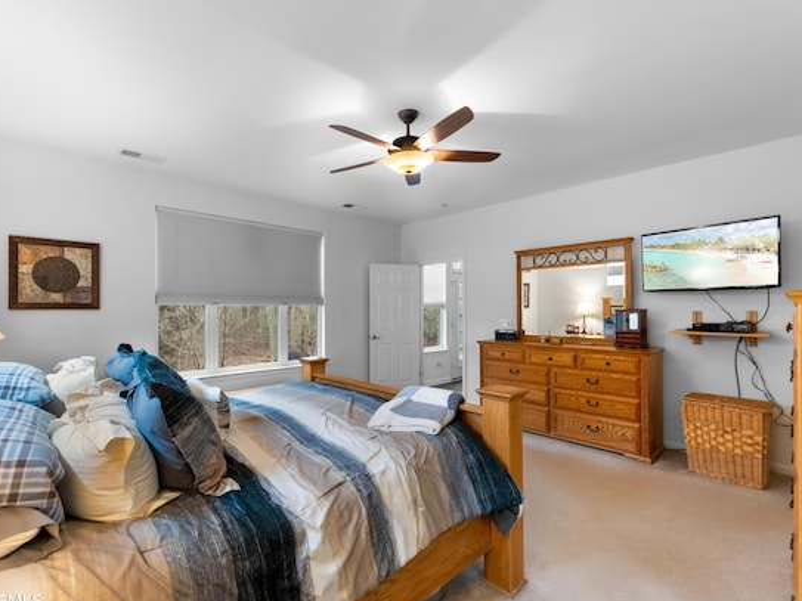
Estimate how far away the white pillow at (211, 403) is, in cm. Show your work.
Edge pixels: (192, 378), (228, 429)
Real span ≈ 28.9 cm
Span in the image = √((228 - 192)² + (429 - 378)²) = 62 px
Focal length ≈ 410 px
Depth = focal length · real span / span in the image = 410 · 28.9 / 62 = 191.1 cm
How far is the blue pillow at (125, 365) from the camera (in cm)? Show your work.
Edge pixels: (131, 345), (114, 380)
Real span ≈ 18.8 cm
Span in the image = √((131 - 114)² + (380 - 345)²) = 39 px
Depth = focal length · real span / span in the image = 410 · 18.8 / 39 = 197.6 cm
